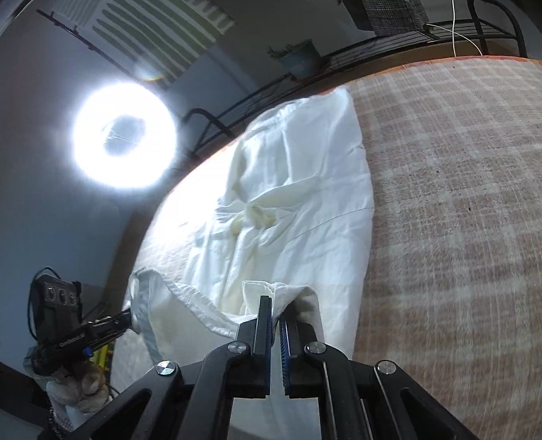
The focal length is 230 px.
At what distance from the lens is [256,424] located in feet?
0.46

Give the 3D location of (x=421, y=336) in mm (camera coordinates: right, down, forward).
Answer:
(100, 74, 110)

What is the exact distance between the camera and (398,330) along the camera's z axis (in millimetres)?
123

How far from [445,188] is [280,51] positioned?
2.540 feet

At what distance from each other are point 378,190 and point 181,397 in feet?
0.69

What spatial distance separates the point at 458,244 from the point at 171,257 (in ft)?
1.49

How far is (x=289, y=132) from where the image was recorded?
0.29m

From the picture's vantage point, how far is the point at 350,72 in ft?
1.96

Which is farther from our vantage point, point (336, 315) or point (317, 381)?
point (336, 315)

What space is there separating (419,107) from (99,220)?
285.2 centimetres

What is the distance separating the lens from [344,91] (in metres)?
0.28

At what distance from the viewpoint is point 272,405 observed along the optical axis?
0.468 ft

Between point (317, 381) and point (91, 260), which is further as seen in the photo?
point (91, 260)

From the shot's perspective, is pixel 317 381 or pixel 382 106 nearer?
pixel 317 381

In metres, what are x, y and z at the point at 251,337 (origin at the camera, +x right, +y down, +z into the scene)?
(-0.008, 0.048, 0.084)

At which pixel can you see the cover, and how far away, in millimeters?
[454, 208], 136 millimeters

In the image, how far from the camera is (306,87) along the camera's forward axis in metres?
0.69

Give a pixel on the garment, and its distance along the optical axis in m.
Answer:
(298, 215), 0.234 m

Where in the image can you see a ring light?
[124, 133]

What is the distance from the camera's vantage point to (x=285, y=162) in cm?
29.8
